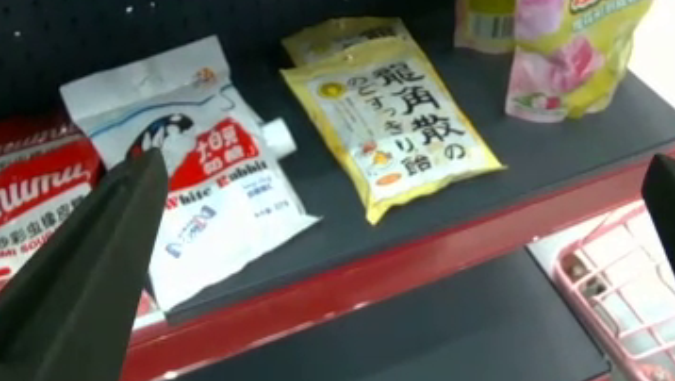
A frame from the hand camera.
**camera to the spot at (330, 366) distance pls**
The spot at (330, 366) sits about 847 mm away.

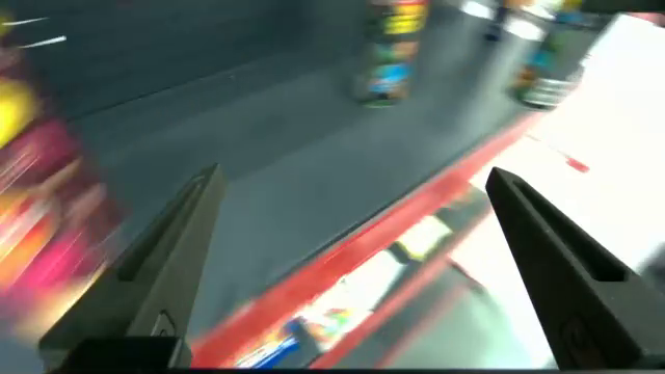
**camera to the spot at (213, 157) distance pls**
The spot at (213, 157) sits about 430 mm away.

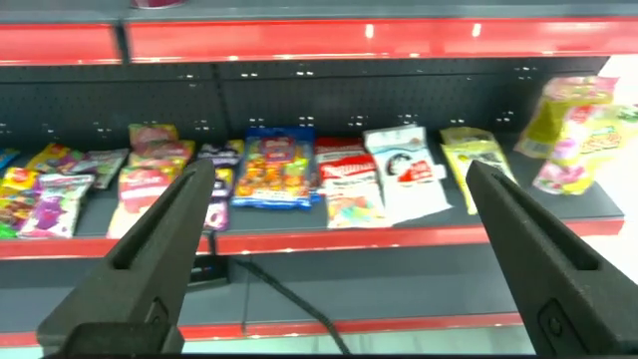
**camera to the spot at (340, 138) distance pls**
The spot at (340, 138) sits about 837 mm away.

